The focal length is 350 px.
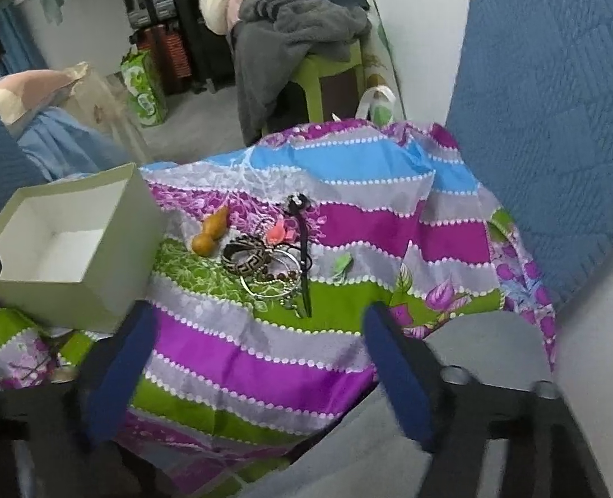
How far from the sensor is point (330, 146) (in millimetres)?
488

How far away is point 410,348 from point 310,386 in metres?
0.230

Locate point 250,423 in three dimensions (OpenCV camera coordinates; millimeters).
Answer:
(-48, 169, 298)

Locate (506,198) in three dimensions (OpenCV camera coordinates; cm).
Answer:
(25.4, -5.5, 37.7)

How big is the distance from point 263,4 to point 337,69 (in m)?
0.254

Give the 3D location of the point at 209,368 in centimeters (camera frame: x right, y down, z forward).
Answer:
(-8.9, 11.6, 30.5)

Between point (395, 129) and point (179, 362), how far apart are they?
0.482m

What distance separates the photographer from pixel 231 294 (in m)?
0.357

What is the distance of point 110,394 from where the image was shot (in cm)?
7.1

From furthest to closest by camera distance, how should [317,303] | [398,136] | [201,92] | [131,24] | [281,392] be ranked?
[201,92]
[131,24]
[398,136]
[317,303]
[281,392]

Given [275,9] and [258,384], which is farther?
[275,9]

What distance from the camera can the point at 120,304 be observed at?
319 millimetres

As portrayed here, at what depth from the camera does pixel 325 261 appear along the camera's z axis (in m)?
0.395

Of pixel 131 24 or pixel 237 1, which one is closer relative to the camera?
pixel 237 1

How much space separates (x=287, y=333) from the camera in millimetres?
341

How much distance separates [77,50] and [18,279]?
225.2cm

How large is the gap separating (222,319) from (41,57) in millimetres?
2640

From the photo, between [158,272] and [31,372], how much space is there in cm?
20.2

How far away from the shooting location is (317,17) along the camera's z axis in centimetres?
65.3

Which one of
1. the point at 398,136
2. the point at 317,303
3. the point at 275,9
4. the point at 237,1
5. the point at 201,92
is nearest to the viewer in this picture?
the point at 317,303

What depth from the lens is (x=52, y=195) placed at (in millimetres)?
387

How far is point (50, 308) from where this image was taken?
306mm

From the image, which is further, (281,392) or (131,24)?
(131,24)
